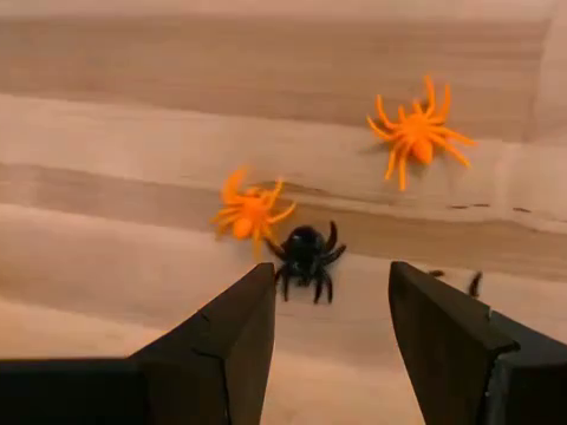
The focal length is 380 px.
| depth reading for the spot at (548, 248) | 11.7 cm |
| farther target (the spot at (102, 318), the spot at (253, 381)) | the spot at (102, 318) |
| farther from lens, the spot at (14, 40) or the spot at (489, 243) | the spot at (14, 40) |
| distance from camera to the spot at (304, 374) | 14.5 cm |
| 3D dist the spot at (489, 243) to the spot at (389, 152) | 4.4 cm |
| the spot at (389, 152) z-depth | 12.4 cm |
| 3D distance between the spot at (548, 248) and the spot at (102, 318) | 17.0 cm |
